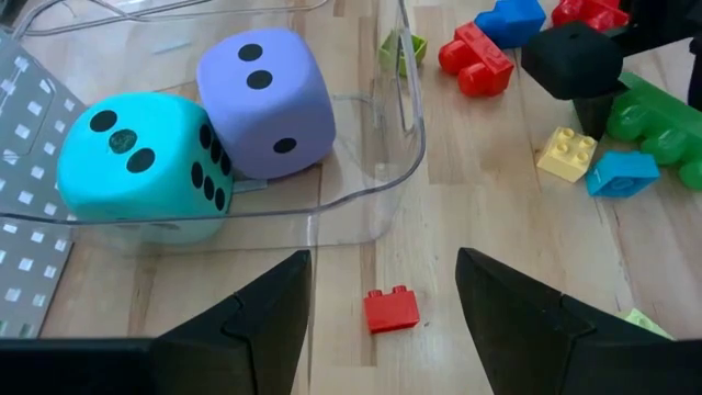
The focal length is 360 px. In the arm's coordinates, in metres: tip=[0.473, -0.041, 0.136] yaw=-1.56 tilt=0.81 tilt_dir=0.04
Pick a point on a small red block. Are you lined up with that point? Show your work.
Small red block: at (392, 311)
Going straight down, the gripper lands at: (378, 319)
Offset right in the image ≈ 0.008 m
Offset up in the image ≈ 0.005 m
Image right, in the arm's axes = (cos(yaw), sin(yaw)) = (cos(-1.56), sin(-1.56)) = (0.011, -1.000)
Image up, in the arm's axes = (-sin(yaw), cos(yaw)) = (1.000, 0.011)
Move = offset right · image right + offset up · image up = 0.008 · (0.011, -1.000) + 0.005 · (1.000, 0.011) = (0.005, -0.008) m
New position = tip + move = (0.473, -0.041) + (0.005, -0.008) = (0.478, -0.049) m
Distance to move = √(0.005² + (-0.008)²) = 0.009 m
Lined up (within 0.02 m)? 0.009 < 0.02, so yes
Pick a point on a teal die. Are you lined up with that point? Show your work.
Teal die: at (137, 165)
Going straight down, the gripper lands at: (378, 319)
Offset right in the image ≈ -0.139 m
Offset up in the image ≈ 0.081 m
Image right, in the arm's axes = (cos(yaw), sin(yaw)) = (cos(-1.56), sin(-1.56)) = (0.011, -1.000)
Image up, in the arm's axes = (-sin(yaw), cos(yaw)) = (1.000, 0.011)
Move = offset right · image right + offset up · image up = -0.139 · (0.011, -1.000) + 0.081 · (1.000, 0.011) = (0.079, 0.140) m
New position = tip + move = (0.473, -0.041) + (0.079, 0.140) = (0.552, 0.099) m
Distance to move = √(0.079² + 0.140²) = 0.161 m
Lined up (within 0.02 m)? 0.161 ≥ 0.02, so no
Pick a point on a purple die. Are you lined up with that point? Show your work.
Purple die: at (265, 101)
Going straight down, the gripper lands at: (378, 319)
Offset right in the image ≈ -0.068 m
Offset up in the image ≈ 0.126 m
Image right, in the arm's axes = (cos(yaw), sin(yaw)) = (cos(-1.56), sin(-1.56)) = (0.011, -1.000)
Image up, in the arm's axes = (-sin(yaw), cos(yaw)) = (1.000, 0.011)
Move = offset right · image right + offset up · image up = -0.068 · (0.011, -1.000) + 0.126 · (1.000, 0.011) = (0.125, 0.069) m
New position = tip + move = (0.473, -0.041) + (0.125, 0.069) = (0.598, 0.028) m
Distance to move = √(0.125² + 0.069²) = 0.143 m
Lined up (within 0.02 m)? 0.143 ≥ 0.02, so no
